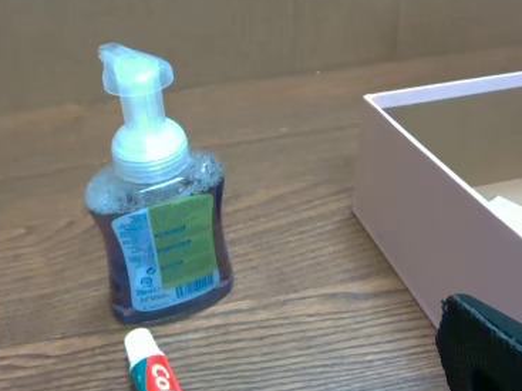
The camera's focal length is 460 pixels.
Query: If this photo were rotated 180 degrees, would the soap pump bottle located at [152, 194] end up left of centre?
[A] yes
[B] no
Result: B
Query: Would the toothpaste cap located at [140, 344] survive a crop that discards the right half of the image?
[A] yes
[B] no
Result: A
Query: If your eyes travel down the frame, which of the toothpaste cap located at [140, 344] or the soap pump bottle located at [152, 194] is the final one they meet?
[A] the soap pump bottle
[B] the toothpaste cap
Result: B
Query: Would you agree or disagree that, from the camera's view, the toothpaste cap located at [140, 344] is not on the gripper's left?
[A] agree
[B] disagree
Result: B
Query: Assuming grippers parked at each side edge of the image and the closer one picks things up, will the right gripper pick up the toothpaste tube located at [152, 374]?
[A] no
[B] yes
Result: A
